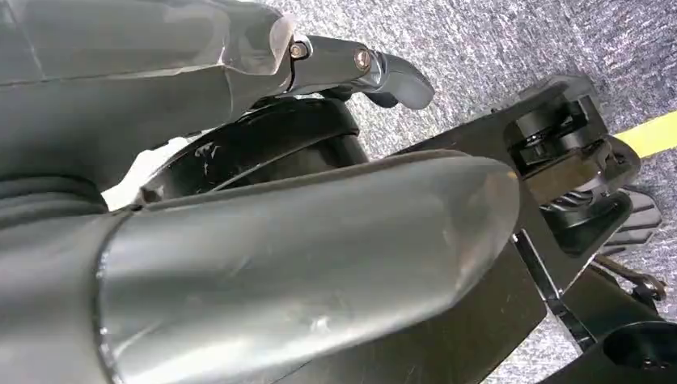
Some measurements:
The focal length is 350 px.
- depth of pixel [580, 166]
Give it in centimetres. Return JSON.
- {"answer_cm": 16.9}
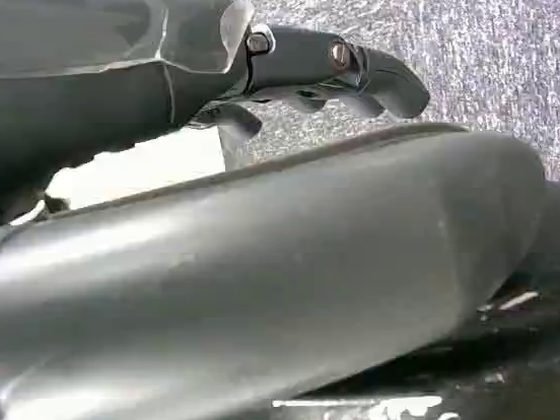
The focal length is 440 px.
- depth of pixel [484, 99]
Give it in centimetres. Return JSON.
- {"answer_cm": 63.3}
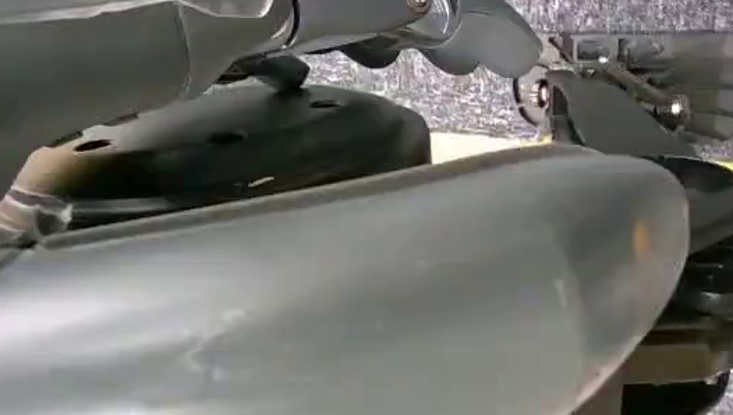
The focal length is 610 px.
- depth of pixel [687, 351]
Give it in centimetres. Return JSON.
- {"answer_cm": 19.3}
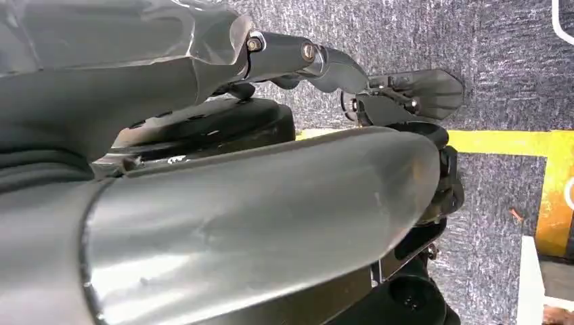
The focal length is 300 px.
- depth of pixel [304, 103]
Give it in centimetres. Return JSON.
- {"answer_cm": 78.4}
